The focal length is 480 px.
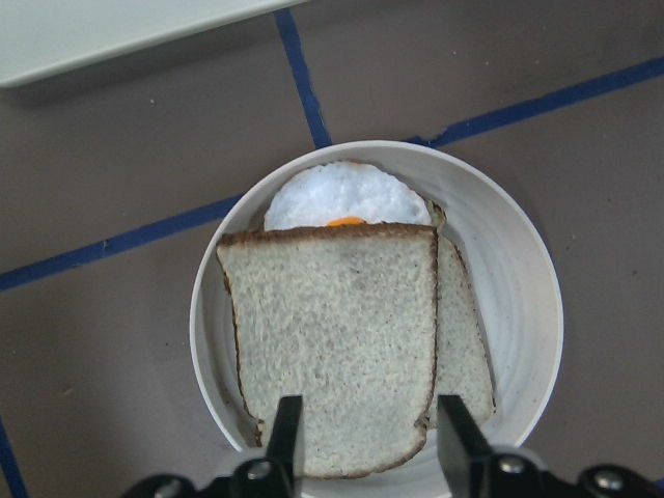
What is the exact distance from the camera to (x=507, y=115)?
27.9 centimetres

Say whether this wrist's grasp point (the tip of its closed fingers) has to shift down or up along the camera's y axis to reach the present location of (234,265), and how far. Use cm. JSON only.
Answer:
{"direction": "up", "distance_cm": 5.0}

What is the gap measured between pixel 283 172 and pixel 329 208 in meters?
0.030

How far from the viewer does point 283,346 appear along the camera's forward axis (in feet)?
0.826

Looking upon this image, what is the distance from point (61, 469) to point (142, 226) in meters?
0.157

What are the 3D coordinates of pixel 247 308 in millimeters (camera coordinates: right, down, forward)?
(-44, 31, 247)

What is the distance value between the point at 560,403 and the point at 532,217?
0.113m

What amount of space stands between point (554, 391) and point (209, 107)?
0.866ft

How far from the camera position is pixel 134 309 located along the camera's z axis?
286 mm

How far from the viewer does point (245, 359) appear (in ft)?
0.833

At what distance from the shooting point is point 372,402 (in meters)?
0.255

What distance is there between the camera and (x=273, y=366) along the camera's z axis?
255 millimetres

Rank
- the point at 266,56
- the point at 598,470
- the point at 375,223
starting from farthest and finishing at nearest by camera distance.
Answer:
the point at 266,56 > the point at 375,223 > the point at 598,470

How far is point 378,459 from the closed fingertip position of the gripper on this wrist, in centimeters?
11.9

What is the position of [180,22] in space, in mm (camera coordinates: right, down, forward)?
(-88, -129, 274)

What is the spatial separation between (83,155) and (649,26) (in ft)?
1.104

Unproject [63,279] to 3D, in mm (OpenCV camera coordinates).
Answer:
(-160, 18, 285)

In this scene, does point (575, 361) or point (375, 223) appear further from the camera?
point (575, 361)

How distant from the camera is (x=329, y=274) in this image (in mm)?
238

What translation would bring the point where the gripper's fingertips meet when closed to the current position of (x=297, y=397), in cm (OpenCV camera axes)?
(-2.4, -0.8, 0.2)

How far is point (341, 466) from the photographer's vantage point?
0.879 ft

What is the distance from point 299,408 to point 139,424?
0.178m

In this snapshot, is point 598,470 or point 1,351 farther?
point 1,351

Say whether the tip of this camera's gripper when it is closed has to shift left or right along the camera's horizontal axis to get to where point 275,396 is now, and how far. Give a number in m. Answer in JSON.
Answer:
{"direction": "left", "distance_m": 0.043}

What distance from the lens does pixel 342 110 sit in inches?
11.02

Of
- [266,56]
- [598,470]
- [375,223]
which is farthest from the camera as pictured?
[266,56]
